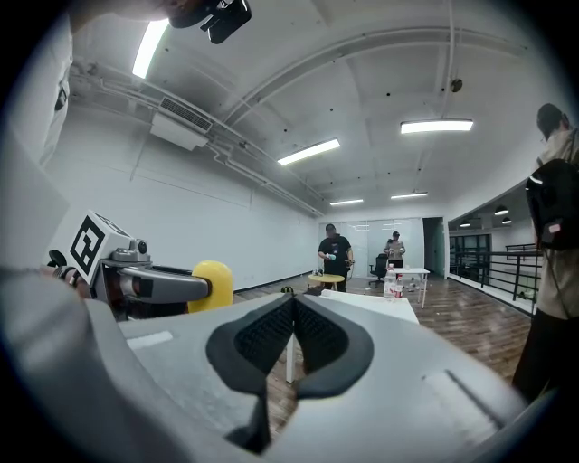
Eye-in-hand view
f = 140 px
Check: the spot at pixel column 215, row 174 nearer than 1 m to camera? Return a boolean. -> False
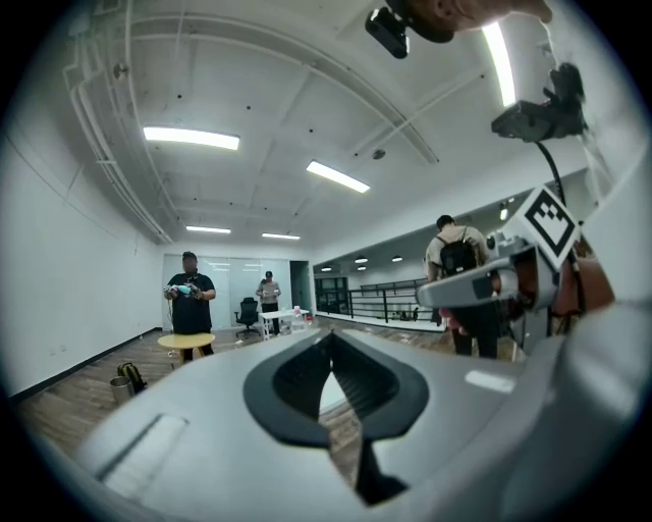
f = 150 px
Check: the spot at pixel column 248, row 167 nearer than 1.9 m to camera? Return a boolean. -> False
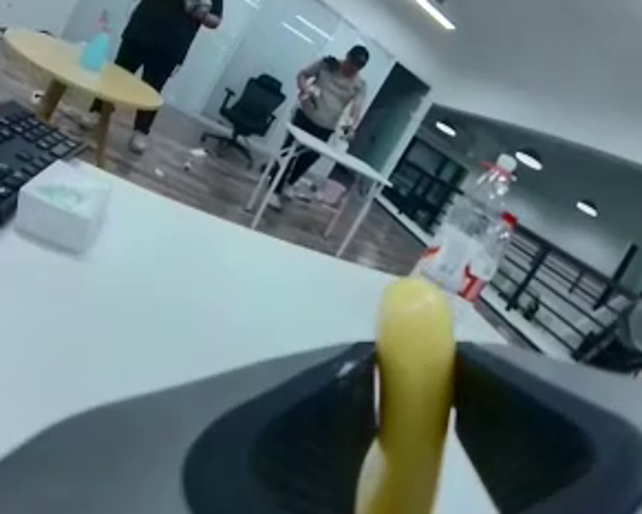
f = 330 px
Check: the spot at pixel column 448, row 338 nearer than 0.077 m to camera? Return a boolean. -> False
